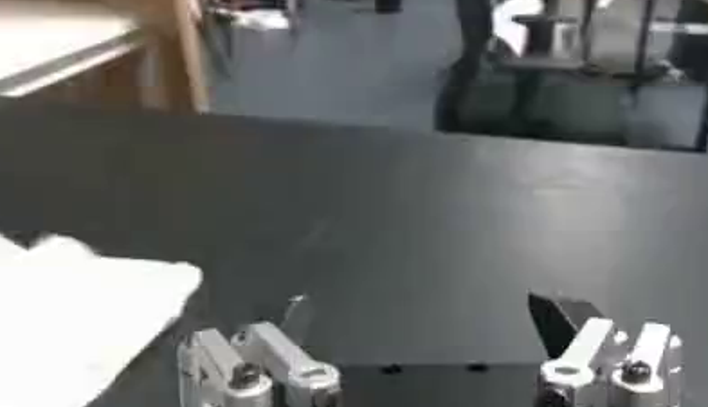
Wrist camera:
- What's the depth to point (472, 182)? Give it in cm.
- around 52 centimeters
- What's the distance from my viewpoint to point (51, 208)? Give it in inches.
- around 20 inches
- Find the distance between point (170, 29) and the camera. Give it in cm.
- around 129 centimeters
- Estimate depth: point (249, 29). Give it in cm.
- around 474 centimeters
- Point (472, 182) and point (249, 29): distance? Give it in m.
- around 4.55 meters
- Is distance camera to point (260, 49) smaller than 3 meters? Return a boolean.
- false
